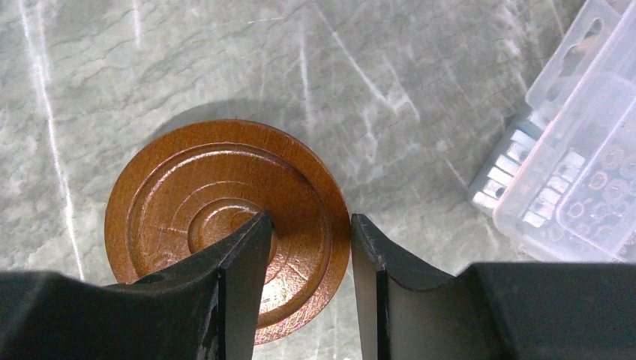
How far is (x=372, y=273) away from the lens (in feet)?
0.26

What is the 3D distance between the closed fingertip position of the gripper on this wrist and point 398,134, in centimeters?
5.7

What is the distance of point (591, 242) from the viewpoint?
0.13 meters

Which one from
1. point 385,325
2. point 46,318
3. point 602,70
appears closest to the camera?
point 46,318

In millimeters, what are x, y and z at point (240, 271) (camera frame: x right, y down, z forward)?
(-24, 27, 93)

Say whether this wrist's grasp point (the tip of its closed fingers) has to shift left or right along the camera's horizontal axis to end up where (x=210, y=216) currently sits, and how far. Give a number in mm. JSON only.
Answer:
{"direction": "left", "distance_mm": 45}

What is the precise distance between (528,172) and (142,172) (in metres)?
0.16

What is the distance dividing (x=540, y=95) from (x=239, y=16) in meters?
0.12

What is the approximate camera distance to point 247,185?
0.470 feet

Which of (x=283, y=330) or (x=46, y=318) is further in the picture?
(x=283, y=330)

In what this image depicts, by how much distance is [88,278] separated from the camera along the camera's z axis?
0.515 feet

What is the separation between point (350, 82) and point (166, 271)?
0.11 m

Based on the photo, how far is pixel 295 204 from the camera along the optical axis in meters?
0.15

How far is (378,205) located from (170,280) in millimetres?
108

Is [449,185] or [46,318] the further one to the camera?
[449,185]

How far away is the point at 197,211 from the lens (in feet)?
0.47

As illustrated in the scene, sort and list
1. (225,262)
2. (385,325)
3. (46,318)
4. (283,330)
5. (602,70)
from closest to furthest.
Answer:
(46,318), (385,325), (225,262), (602,70), (283,330)

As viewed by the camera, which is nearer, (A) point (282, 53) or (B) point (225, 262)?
(B) point (225, 262)

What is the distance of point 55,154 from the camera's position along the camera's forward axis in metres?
0.14

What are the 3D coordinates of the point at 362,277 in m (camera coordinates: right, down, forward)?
(0.012, 0.029, 0.097)

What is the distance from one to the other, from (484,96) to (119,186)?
169mm

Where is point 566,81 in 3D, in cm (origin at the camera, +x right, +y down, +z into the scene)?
(8.9, -3.6, 11.8)

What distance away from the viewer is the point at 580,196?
12.5cm

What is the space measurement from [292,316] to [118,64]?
0.450 ft

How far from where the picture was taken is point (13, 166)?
0.14m

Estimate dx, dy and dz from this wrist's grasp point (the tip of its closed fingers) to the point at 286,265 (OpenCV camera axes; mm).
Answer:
(-12, 22, 3)

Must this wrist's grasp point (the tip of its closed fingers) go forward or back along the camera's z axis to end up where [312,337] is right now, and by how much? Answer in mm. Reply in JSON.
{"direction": "forward", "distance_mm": 25}
